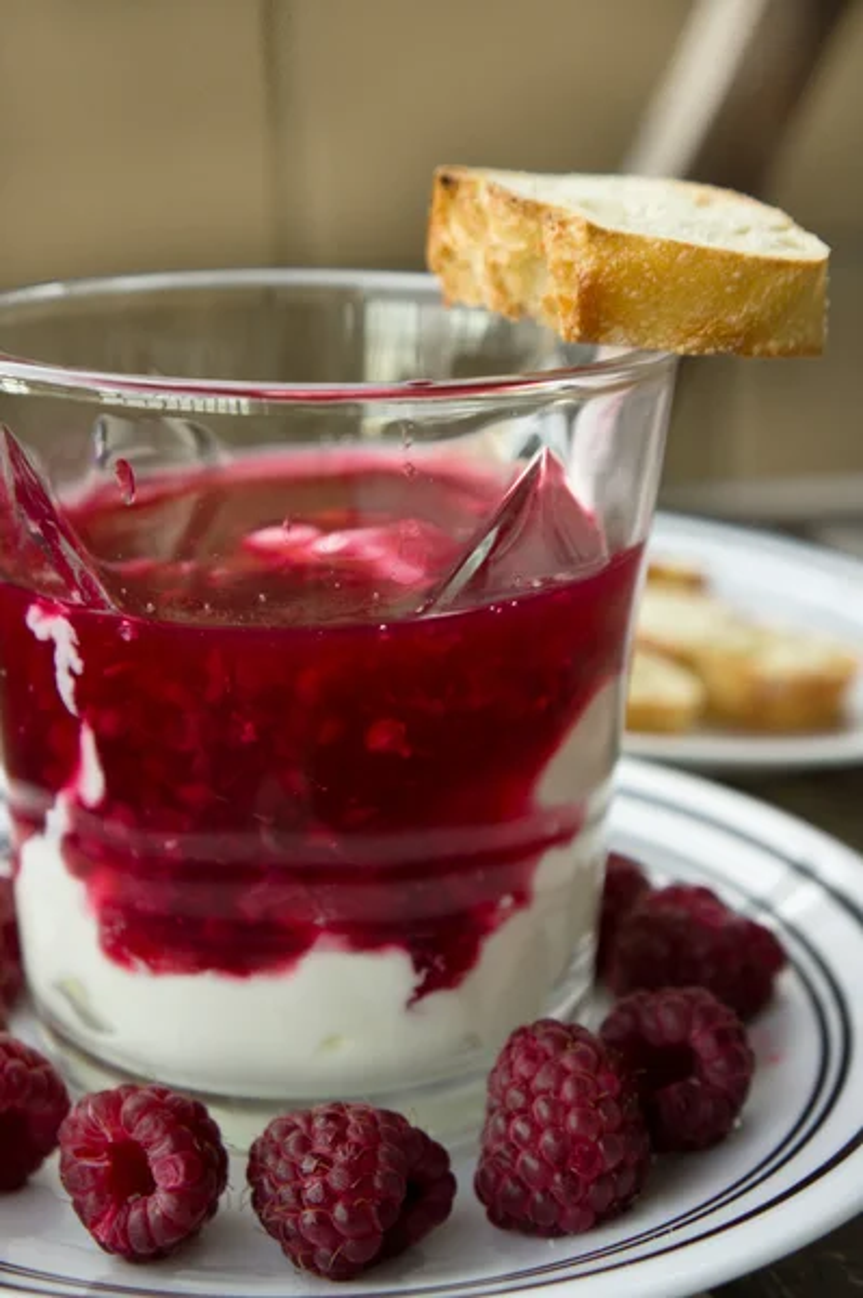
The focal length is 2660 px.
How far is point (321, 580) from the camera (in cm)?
29.3
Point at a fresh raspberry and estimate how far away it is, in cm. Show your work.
Location: (561, 1134)
Endpoints: (554, 1234), (565, 1024)
Size in pixels = √((565 - 554)² + (1234 - 1024)²) = 210 px
True size ≈ 2.3 cm
Depth = focal length × true size / size in pixels = 2660 × 2.3 / 210 = 29.1 cm
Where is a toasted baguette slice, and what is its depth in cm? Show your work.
Location: (630, 262)
Endpoints: (431, 223), (825, 297)
Size in pixels = √((825 - 431)² + (297 - 223)²) = 401 px
True size ≈ 4.5 cm
Depth = focal length × true size / size in pixels = 2660 × 4.5 / 401 = 29.9 cm
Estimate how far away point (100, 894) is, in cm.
30.4
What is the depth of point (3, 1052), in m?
0.30
